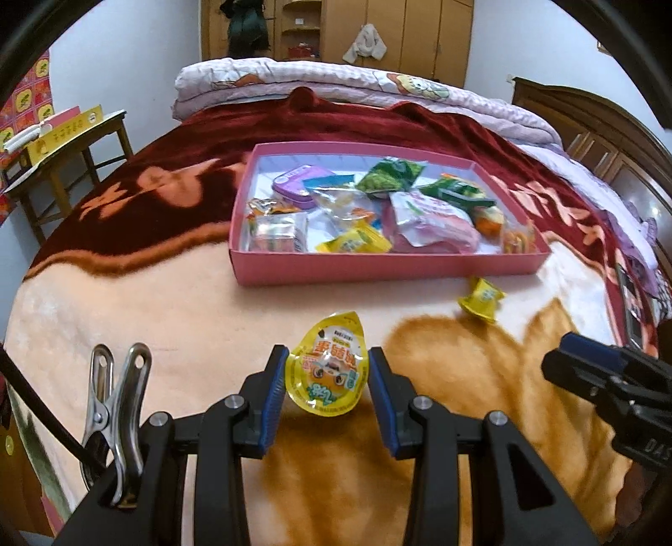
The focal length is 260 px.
What's the extra depth of the folded quilt at (360, 90) beyond pixel (140, 205)? Round it. Don't use digits.
Fifty-five centimetres
So is the yellow jelly cup at (326, 373) further from the camera than 6 centimetres, would you say?
Yep
What's the distance from my viewpoint to pixel (276, 173)? Round it. Don't use digits.
Twenty-six centimetres
what depth is the pink tray at (378, 265) at
Round it. Don't use digits.
Sixteen centimetres
quick q: pixel (148, 400) under 7.1 centimetres from the cam?
Nope
Let me know the depth of pixel (242, 87). Round it. Don't use digits.
Seventy-one centimetres
Where along the depth axis is pixel (284, 369), counting from the camera? Round it. Don't use digits.
Eleven centimetres
How far is pixel (195, 433) from me, looking through this camera? Round it. Don't use digits.
Seven centimetres
